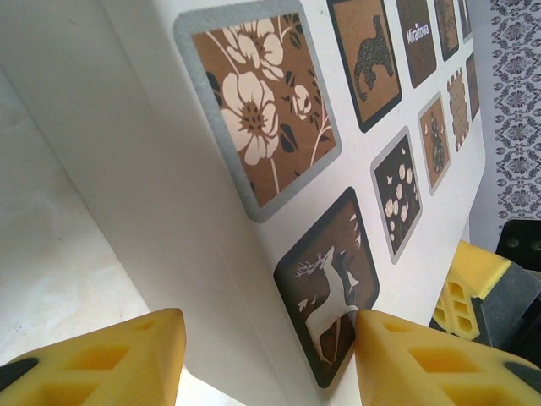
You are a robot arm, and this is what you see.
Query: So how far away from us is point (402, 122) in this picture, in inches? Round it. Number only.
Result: 5
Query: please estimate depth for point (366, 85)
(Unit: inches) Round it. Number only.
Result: 4
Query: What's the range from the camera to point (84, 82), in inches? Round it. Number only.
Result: 3
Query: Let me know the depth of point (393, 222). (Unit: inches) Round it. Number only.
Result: 5
